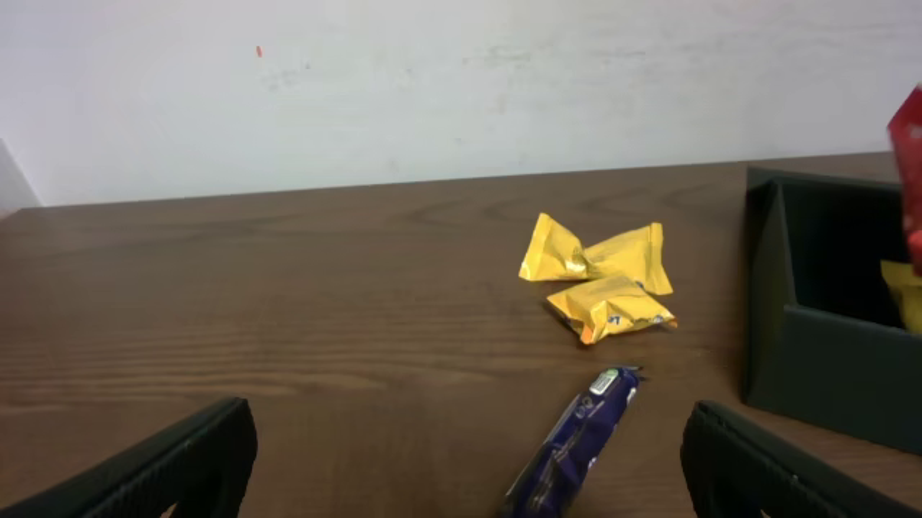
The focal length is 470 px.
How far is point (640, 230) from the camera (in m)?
0.386
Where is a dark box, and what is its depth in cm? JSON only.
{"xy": [833, 359], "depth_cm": 23.9}
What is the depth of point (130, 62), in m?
0.526
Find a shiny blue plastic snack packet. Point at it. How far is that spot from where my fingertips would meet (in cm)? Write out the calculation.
Where the fingertips would meet: at (458, 425), depth ≈ 9.5 cm
Shiny blue plastic snack packet: at (549, 482), depth ≈ 21.6 cm
Forward = object depth - fingertip depth = 21.6 - 9.5 = 12.1 cm
Right of the fingertips ≈ 4.1 cm
Down from the fingertips ≈ 7.0 cm
Straight-line distance = sqrt(forward^2 + right^2 + down^2) = sqrt(12.1^2 + 4.1^2 + 7.0^2) = 14.6 cm
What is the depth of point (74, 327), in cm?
38.3
